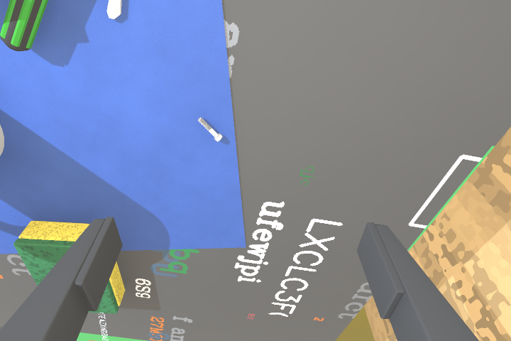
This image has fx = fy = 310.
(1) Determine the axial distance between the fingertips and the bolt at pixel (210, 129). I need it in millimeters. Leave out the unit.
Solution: 103
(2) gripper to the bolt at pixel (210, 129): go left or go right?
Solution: left
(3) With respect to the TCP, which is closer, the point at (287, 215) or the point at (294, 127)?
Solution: point at (294, 127)
